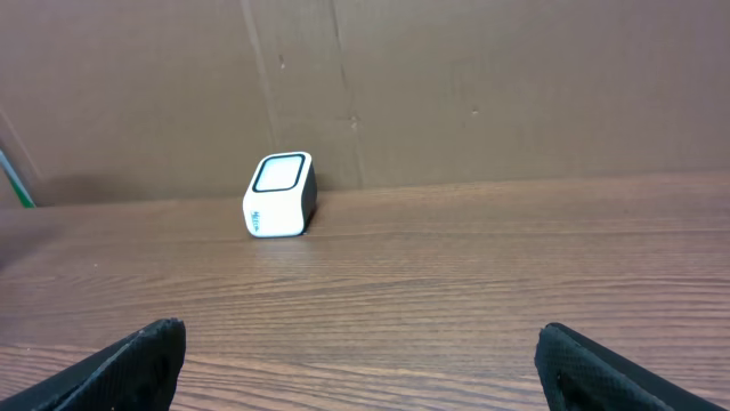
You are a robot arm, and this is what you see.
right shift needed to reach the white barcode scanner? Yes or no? No.
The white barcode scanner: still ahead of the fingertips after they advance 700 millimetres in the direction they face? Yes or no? No.
